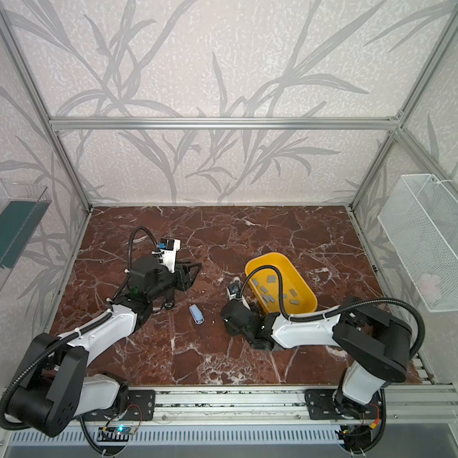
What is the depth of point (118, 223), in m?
1.178
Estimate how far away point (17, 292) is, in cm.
84.6
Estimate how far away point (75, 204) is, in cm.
119.8
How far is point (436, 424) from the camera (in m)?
0.745
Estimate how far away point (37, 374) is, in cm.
45.5
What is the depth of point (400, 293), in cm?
100.4
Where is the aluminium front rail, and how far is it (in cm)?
(403, 404), 77.3 cm
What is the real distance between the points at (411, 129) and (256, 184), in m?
0.563
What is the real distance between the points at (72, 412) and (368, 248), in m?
1.125
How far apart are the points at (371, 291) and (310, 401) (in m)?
0.447
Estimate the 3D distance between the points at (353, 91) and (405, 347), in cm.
79.3
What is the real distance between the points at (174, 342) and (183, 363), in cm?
6.6
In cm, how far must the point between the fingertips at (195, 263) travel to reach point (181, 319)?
20.5
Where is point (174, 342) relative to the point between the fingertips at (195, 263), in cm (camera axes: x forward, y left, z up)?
1.7, 6.7, -24.6
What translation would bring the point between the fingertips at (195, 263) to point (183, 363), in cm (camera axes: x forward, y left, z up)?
-2.1, 3.5, -29.0
